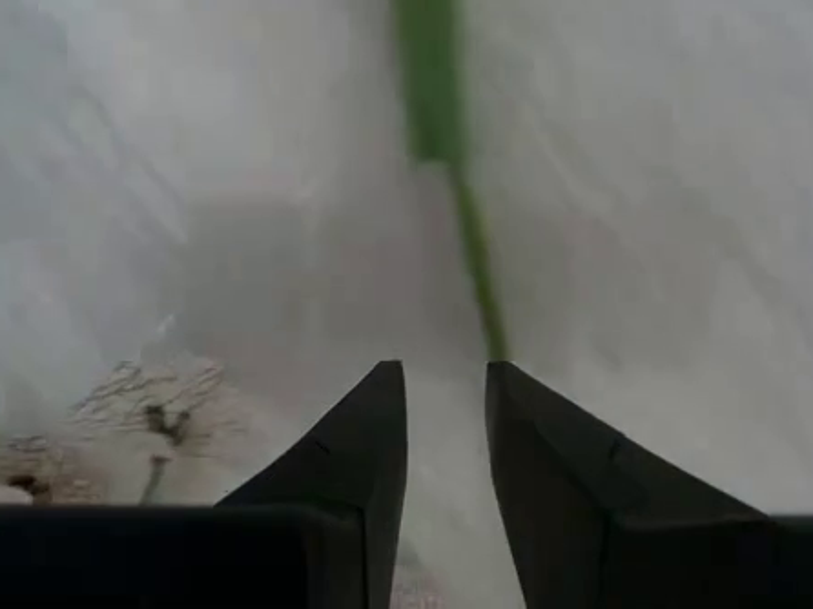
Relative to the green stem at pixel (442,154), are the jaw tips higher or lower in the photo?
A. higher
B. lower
B
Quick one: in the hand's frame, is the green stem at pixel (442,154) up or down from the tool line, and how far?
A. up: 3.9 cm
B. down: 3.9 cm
A
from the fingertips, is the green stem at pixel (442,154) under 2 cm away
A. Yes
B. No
B
